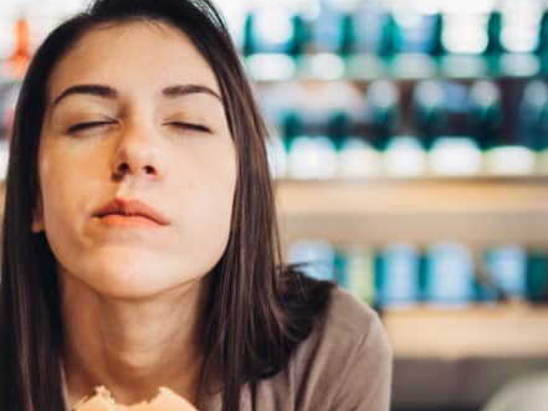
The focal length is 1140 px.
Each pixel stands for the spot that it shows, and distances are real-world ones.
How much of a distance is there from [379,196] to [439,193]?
25 cm

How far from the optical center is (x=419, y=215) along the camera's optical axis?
4.63 meters

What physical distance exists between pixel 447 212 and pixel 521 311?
1465 mm

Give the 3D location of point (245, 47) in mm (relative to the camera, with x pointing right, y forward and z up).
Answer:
(-116, 4592, 627)

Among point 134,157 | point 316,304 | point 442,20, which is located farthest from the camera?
point 442,20

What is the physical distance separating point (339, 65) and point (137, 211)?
3756 millimetres

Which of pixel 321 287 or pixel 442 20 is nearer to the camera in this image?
pixel 321 287

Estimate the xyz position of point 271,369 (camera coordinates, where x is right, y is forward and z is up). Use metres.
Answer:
(0.00, 1.13, -0.16)

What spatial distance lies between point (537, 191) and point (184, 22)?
155 inches

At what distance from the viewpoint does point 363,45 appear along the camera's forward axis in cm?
470

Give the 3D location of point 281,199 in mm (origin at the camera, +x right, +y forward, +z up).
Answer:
(28, 4593, 24)

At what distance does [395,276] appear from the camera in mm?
3349

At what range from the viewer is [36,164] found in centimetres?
112

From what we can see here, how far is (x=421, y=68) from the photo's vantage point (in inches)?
185

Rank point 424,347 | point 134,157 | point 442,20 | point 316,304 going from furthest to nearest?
point 442,20 → point 424,347 → point 316,304 → point 134,157

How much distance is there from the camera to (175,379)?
1.14m

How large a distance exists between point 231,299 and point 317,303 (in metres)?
0.11

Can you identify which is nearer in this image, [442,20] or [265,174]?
[265,174]

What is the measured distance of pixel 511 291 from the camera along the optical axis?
10.7 feet

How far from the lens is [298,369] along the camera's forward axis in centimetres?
114

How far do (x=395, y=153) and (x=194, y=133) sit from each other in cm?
382

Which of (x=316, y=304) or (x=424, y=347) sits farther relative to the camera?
(x=424, y=347)

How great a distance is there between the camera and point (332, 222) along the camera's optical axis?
463 cm
